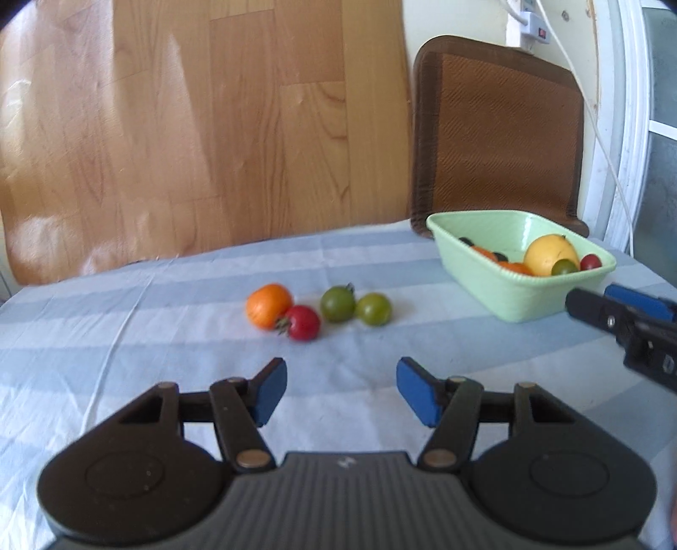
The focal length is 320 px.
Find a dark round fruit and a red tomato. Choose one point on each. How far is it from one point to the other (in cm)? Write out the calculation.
Dark round fruit: pixel (565, 266), depth: about 22.8 cm
Red tomato: pixel (299, 321), depth: about 22.9 cm
Difference across the image: about 23.0 cm
Depth difference = 22.9 - 22.8 = 0.1 cm
Straight-line distance = sqrt(difference across the image^2 + depth difference^2) = sqrt(23.0^2 + 0.1^2) = 23.0 cm
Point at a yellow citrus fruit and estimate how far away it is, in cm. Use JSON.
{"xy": [549, 249], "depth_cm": 25.8}
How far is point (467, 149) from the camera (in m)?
0.421
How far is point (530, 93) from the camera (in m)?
0.373
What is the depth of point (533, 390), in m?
0.085
